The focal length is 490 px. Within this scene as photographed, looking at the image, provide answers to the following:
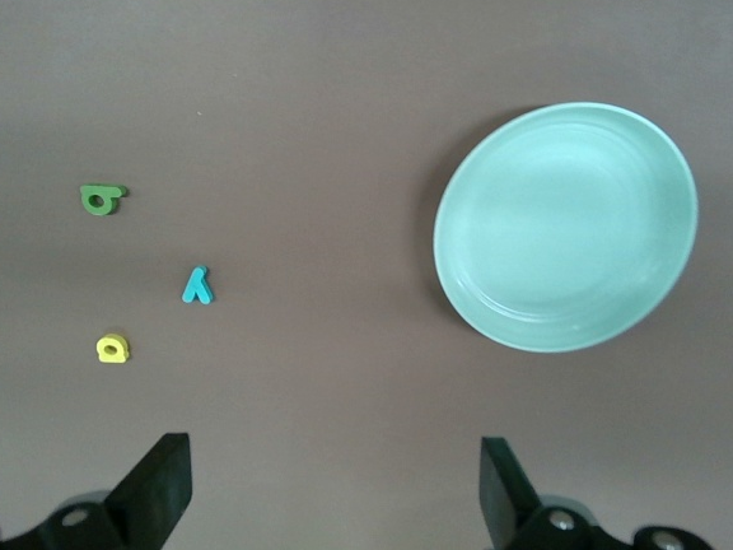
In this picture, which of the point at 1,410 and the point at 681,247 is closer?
the point at 681,247

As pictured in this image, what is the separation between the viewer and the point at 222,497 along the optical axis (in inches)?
20.30

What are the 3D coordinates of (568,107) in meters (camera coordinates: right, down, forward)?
(0.139, -0.116, 0.335)

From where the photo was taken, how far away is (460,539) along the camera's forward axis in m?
0.53

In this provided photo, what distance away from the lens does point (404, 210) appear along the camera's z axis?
15.52 inches

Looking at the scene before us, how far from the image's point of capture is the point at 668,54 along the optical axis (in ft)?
1.14

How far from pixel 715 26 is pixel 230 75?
34.7 cm

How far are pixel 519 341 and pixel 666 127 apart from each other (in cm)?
20.0

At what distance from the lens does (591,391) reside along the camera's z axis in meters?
0.46

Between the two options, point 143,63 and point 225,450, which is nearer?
point 143,63

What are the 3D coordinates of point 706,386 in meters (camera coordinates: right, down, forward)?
(0.316, 0.104, 0.451)

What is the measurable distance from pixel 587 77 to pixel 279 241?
266 millimetres

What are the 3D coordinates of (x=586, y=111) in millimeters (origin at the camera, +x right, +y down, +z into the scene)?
(155, -116, 343)

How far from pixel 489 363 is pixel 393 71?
10.32 inches

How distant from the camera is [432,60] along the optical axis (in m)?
0.35

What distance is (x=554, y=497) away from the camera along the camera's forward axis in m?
0.51

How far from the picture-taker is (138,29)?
34.7 centimetres

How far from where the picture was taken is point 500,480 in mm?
123

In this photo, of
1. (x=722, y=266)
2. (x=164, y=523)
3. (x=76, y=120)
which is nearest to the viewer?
(x=164, y=523)

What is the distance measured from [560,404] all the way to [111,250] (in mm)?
424

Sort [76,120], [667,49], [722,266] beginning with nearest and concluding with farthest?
1. [667,49]
2. [76,120]
3. [722,266]

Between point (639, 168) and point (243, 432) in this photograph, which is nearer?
point (639, 168)

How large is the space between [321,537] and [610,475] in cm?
31.0
